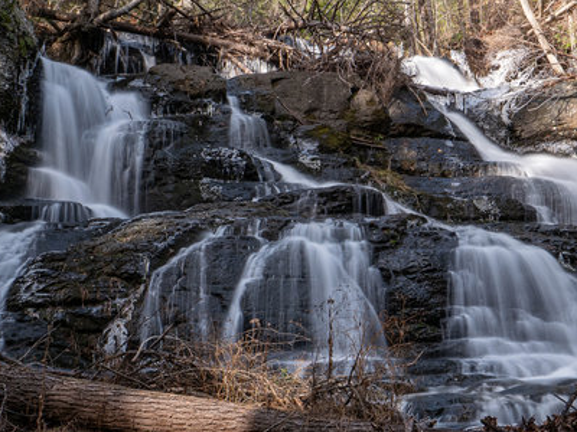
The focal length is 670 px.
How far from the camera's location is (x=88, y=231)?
9474 mm

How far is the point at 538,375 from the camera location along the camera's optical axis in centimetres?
679

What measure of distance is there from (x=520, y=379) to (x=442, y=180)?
279 inches

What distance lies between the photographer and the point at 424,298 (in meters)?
8.16

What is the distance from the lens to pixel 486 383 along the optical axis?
6.28 metres

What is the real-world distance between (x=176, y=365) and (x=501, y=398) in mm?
2727

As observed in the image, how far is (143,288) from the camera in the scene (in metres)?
7.90

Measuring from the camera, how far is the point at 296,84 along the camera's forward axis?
15067 millimetres

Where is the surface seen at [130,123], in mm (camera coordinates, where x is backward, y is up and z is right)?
(-13417, 1752, -2932)

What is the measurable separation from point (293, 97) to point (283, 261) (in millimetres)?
7157

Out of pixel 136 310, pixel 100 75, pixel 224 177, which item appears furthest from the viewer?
pixel 100 75

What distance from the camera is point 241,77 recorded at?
1559 centimetres

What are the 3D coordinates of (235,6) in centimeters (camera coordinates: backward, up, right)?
(-2062, 622, -148)

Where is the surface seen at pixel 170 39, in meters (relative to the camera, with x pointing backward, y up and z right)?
(-17.34, 4.34, -2.82)

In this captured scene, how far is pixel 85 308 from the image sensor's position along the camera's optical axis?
7713 millimetres

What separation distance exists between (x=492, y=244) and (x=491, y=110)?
8.76 metres

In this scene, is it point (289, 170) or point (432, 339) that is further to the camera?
point (289, 170)

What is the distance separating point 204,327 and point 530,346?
3.82 meters

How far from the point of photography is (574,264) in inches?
347

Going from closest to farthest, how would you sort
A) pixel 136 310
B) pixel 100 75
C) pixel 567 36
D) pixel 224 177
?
1. pixel 136 310
2. pixel 224 177
3. pixel 100 75
4. pixel 567 36

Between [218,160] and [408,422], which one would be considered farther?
[218,160]

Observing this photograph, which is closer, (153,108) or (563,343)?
(563,343)

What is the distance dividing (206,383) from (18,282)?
387cm
